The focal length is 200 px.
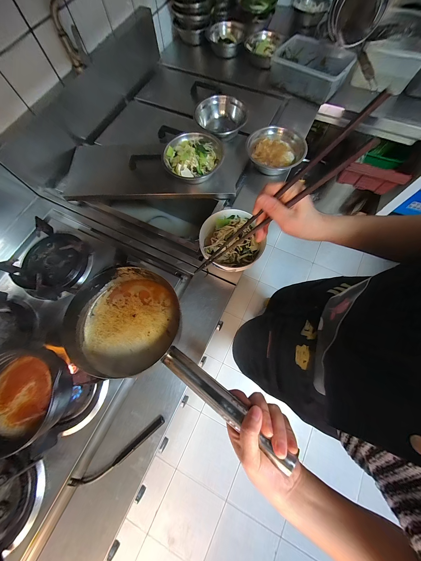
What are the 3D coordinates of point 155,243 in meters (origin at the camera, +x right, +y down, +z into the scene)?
(-0.171, -0.118, 0.618)

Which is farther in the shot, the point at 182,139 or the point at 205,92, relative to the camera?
the point at 205,92

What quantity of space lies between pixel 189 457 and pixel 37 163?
4.996ft

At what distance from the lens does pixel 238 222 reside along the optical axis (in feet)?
1.74

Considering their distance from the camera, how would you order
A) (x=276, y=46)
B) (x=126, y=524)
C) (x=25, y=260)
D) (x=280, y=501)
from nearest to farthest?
(x=280, y=501), (x=25, y=260), (x=276, y=46), (x=126, y=524)

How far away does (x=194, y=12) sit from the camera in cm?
81.3

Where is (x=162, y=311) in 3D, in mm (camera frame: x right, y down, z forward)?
(-93, 60, 378)

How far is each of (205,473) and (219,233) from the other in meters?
1.32

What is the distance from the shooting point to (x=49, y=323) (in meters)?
0.57

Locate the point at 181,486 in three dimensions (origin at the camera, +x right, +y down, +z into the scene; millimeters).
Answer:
(-159, 1147, 1095)

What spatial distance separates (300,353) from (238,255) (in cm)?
26.8

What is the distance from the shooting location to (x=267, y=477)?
8.50 inches

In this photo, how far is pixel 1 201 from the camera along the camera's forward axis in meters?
0.71

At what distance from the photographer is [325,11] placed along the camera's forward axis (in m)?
0.91

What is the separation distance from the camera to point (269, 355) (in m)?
0.49

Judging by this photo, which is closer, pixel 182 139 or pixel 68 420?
pixel 68 420

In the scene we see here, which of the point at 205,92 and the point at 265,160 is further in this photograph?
the point at 205,92

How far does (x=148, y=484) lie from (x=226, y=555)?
0.51 metres

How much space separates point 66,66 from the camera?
2.095ft

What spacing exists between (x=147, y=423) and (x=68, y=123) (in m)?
1.04

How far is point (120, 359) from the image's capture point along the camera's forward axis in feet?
1.16

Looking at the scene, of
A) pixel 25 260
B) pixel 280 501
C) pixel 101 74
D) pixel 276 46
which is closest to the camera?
pixel 280 501

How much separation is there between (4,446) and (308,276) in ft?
4.90
